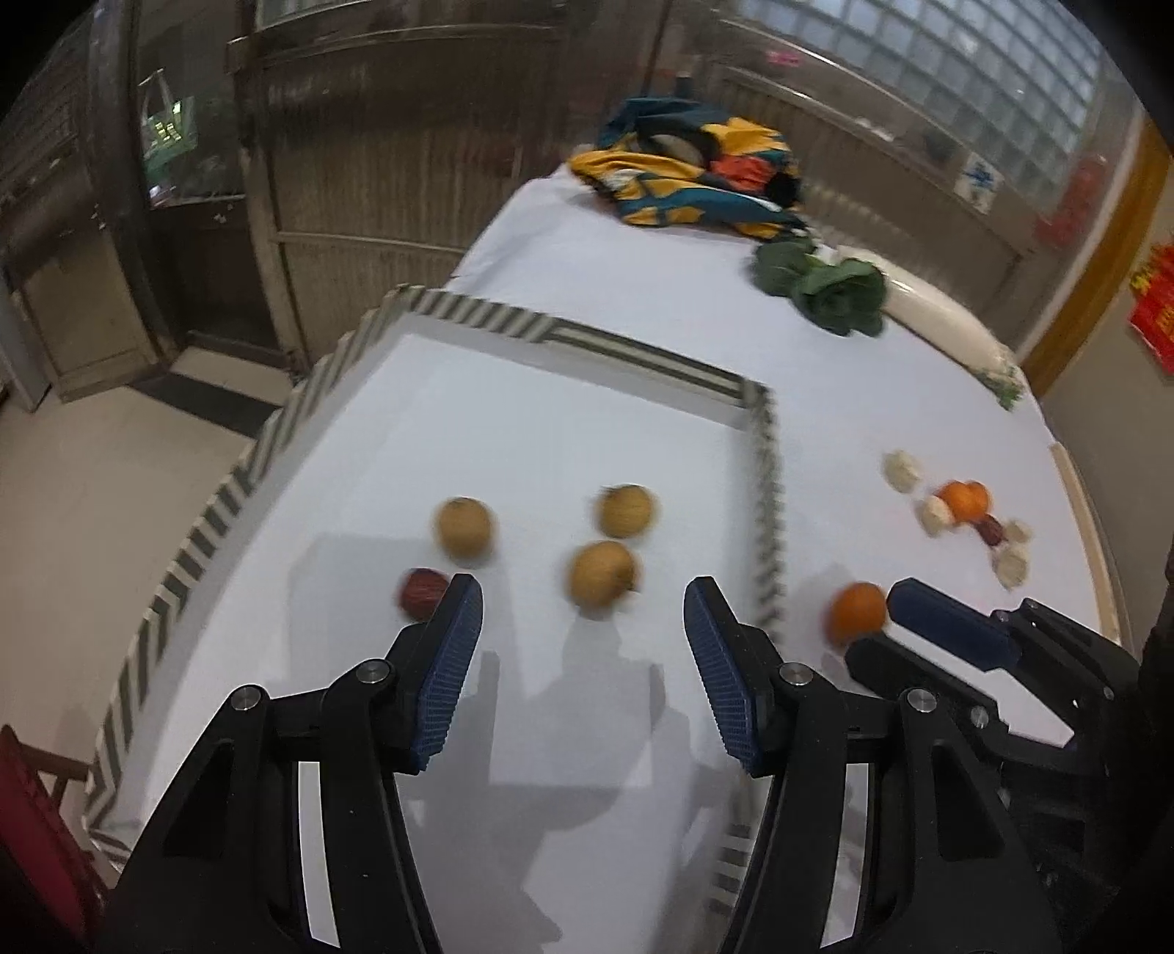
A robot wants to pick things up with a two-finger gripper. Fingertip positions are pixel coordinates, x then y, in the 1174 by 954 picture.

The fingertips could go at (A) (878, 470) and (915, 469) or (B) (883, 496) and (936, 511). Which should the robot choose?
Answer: A

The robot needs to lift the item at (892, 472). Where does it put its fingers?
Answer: [[872, 467], [924, 480]]

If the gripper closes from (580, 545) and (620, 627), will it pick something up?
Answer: Yes

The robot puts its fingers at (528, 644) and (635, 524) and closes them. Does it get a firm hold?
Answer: No

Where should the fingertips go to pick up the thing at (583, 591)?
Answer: [[544, 558], [649, 614]]

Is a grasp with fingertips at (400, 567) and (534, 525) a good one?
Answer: Yes

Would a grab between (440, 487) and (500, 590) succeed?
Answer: Yes

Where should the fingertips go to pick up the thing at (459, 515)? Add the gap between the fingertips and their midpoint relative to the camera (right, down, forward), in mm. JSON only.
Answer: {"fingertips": [[410, 544], [520, 534]], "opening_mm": 47, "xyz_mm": [-48, 25, 183]}

